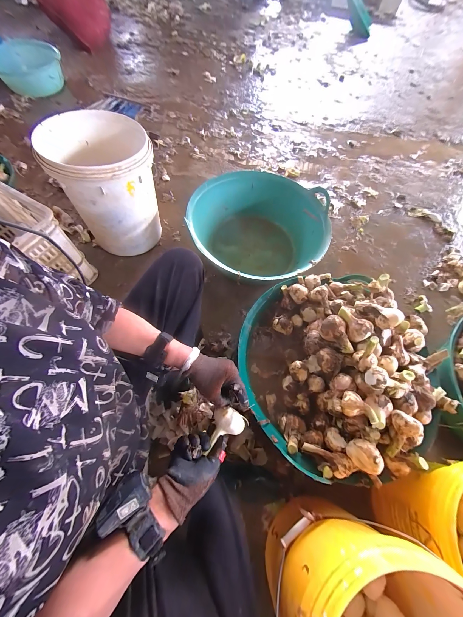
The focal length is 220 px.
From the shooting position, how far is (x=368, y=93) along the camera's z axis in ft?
5.26

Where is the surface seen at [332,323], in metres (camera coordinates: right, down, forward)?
(0.250, 0.036, 0.531)

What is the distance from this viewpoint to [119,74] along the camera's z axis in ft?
5.17

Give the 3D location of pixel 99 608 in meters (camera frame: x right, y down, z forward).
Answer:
(-0.148, 0.336, 0.241)

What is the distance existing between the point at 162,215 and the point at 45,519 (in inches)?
42.30

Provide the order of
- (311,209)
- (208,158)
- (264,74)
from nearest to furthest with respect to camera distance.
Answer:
(311,209) < (208,158) < (264,74)

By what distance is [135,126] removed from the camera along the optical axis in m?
0.69

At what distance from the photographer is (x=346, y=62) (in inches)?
69.24

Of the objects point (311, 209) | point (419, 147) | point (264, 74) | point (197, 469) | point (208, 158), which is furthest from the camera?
point (264, 74)

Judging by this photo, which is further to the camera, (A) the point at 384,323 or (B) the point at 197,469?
(A) the point at 384,323

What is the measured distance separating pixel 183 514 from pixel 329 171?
1.57m

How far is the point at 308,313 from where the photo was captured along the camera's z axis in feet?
2.10

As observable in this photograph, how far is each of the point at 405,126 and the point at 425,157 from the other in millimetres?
308

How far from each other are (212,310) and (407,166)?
4.988ft

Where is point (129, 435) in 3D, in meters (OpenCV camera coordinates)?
(-0.151, 0.187, 0.317)

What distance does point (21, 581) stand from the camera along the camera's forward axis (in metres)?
0.14

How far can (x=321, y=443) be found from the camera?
1.644 feet

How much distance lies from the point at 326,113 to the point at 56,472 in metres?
2.16

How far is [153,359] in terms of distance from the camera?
38.7 centimetres

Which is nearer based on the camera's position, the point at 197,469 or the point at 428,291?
the point at 197,469

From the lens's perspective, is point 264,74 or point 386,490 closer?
point 386,490

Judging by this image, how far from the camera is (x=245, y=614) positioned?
0.31 metres

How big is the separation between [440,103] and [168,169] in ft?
6.82
